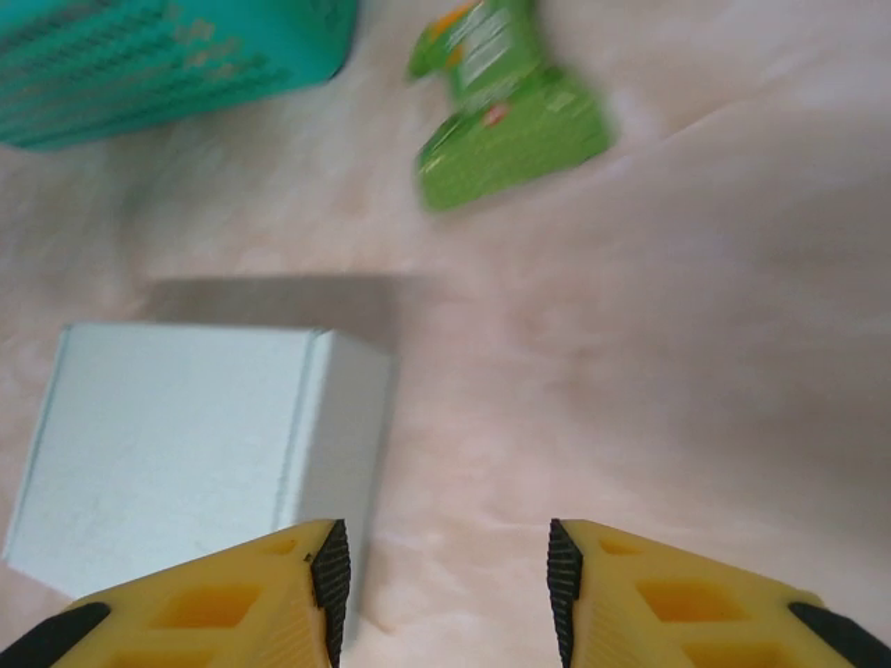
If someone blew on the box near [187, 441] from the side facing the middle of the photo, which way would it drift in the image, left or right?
left
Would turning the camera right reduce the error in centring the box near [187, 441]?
no
